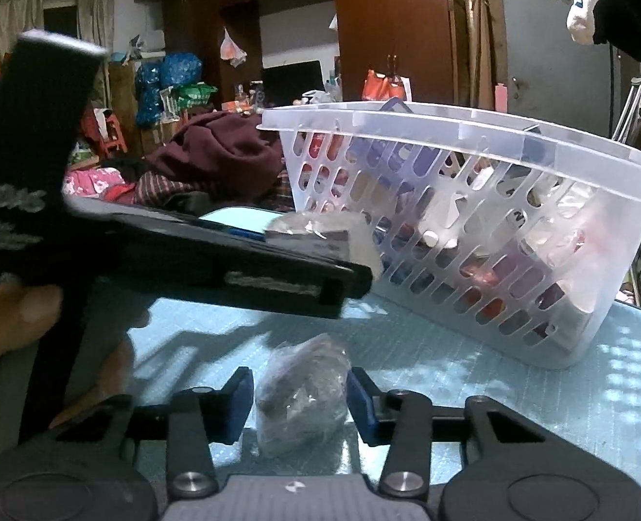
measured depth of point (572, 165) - 12.3 cm.
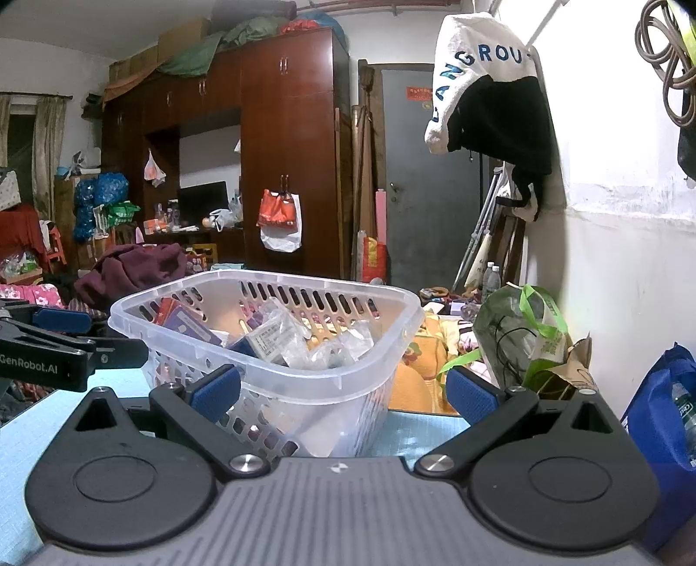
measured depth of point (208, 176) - 289.8 cm.
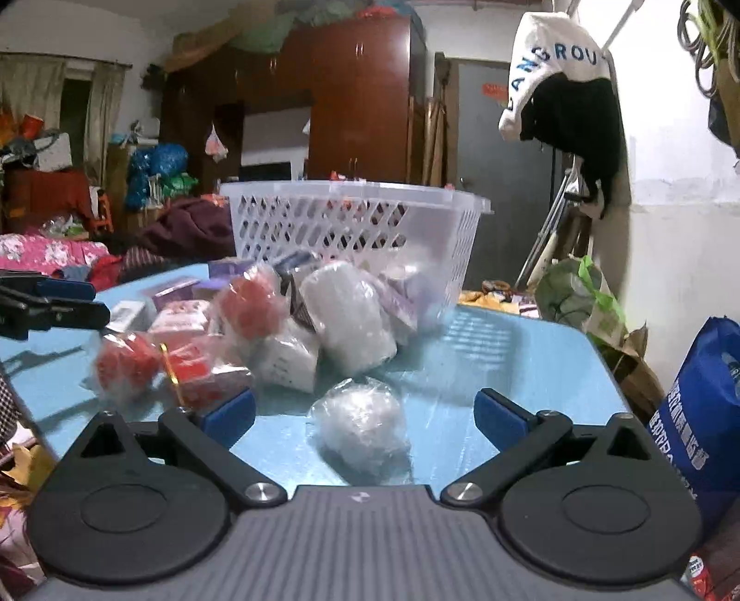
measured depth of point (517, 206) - 238.1 cm.
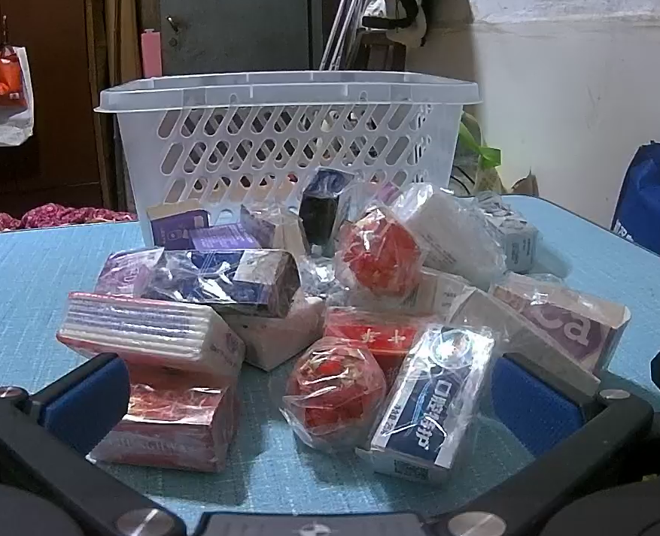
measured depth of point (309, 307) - 28.6 cm.
